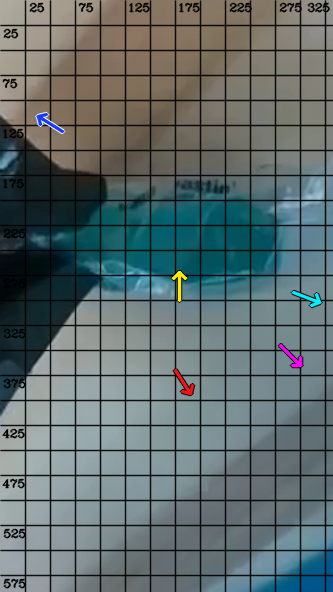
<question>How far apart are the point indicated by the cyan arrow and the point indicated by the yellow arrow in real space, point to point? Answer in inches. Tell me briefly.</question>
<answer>It comes to 1.2 inches.</answer>
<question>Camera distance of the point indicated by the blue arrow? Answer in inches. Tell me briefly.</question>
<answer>The point indicated by the blue arrow sits about 4.6 inches away.</answer>
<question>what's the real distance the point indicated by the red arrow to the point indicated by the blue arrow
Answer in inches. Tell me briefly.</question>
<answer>roughly 2.5 inches</answer>
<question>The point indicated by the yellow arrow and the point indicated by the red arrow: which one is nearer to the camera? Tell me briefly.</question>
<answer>Going with the point indicated by the yellow arrow.</answer>
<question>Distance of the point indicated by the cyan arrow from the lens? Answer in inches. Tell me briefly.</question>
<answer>Its depth is about 4.6 inches.</answer>
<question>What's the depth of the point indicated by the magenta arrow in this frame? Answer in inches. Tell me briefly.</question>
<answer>I'd estimate 4.8 inches.</answer>
